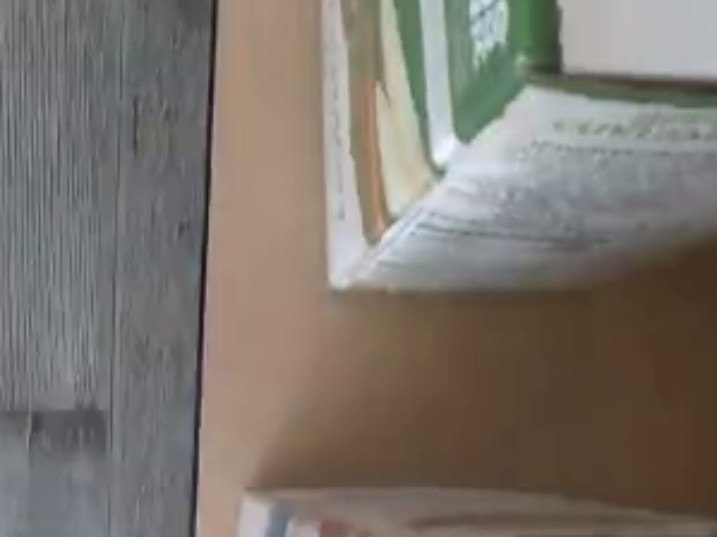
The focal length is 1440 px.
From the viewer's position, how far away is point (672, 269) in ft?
1.151

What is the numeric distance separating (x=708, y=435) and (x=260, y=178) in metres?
0.123

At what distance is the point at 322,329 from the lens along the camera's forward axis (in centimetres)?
34.3

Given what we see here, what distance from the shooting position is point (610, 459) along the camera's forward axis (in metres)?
0.343

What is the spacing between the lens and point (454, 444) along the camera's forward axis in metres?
0.340

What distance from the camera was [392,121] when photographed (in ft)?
0.738

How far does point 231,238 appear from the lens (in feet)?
1.136

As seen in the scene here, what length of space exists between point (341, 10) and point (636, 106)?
13.8 cm

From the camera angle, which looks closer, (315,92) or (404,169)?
(404,169)

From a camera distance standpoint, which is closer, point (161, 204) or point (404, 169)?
point (404, 169)

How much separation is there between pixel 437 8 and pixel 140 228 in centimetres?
25.1

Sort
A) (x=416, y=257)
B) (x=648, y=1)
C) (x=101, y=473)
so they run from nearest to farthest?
(x=648, y=1), (x=416, y=257), (x=101, y=473)

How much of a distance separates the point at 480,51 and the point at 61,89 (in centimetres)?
28.8

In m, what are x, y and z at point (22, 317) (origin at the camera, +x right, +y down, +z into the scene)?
(-0.097, 0.014, 0.417)

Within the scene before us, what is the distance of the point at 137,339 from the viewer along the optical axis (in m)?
0.418

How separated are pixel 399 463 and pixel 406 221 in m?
0.116

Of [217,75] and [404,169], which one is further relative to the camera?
[217,75]

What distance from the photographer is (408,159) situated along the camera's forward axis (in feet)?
0.699

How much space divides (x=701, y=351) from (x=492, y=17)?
212 millimetres

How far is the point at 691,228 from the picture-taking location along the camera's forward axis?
236 mm

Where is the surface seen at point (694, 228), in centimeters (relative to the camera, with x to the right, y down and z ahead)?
(5.5, -0.6, 23.7)

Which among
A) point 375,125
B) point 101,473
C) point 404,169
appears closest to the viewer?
point 404,169

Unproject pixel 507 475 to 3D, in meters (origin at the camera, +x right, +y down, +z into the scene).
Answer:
(0.035, 0.049, 0.340)
